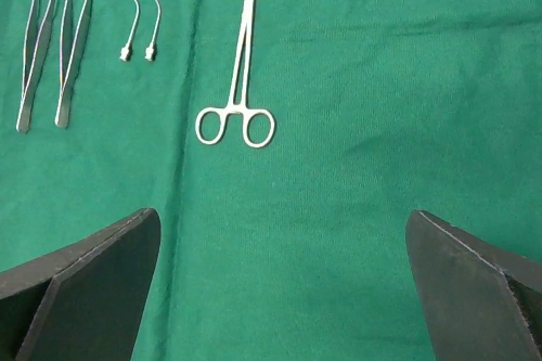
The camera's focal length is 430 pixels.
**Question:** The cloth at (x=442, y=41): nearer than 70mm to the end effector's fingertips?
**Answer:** no

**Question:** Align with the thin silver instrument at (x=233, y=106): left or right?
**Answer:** Left, as far as I can tell.

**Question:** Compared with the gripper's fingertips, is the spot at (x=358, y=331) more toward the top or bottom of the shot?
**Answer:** The spot at (x=358, y=331) is nearer the bottom of the shot than the gripper's fingertips.

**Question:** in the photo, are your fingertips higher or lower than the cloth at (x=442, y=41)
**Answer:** The fingertips are lower in the photo.

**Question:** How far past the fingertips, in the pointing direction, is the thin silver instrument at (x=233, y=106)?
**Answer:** Still 13.1cm.

